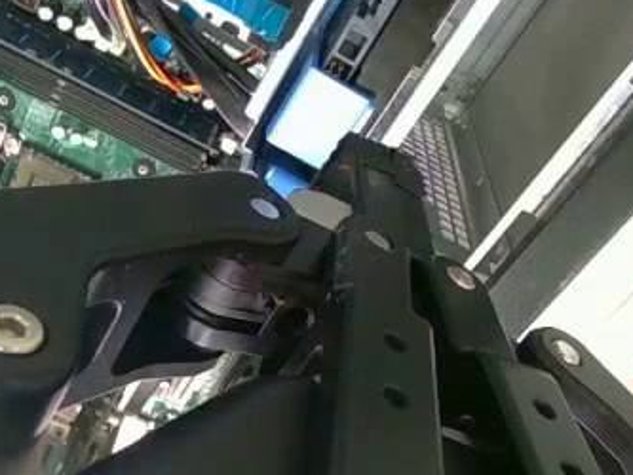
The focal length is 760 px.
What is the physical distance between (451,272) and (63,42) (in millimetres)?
268

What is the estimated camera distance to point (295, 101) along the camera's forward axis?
21.2cm

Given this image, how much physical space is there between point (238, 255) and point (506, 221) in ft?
0.426

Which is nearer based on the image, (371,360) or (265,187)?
(371,360)

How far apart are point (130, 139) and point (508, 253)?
0.215 metres

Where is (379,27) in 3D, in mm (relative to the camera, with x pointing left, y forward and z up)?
(-17, 204, 57)

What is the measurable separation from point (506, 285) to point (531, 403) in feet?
0.431

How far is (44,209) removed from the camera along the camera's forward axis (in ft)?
0.289

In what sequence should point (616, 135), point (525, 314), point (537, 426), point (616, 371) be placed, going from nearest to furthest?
point (537, 426), point (616, 135), point (525, 314), point (616, 371)

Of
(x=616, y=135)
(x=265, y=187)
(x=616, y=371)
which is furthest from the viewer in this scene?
(x=616, y=371)

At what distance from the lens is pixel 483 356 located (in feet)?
0.331

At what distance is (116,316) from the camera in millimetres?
95

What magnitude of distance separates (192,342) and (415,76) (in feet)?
0.418

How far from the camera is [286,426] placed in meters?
0.081

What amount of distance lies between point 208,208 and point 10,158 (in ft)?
1.035

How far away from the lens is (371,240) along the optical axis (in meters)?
0.115

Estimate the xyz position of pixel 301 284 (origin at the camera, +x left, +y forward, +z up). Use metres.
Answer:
(0.002, 0.110, -0.007)

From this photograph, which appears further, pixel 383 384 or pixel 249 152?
pixel 249 152

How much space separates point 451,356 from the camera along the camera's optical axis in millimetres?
108

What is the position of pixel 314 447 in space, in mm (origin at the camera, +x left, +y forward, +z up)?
(0, 76, -21)

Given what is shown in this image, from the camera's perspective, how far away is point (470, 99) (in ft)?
1.203

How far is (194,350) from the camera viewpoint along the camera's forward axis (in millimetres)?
109

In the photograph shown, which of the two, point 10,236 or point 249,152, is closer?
point 10,236
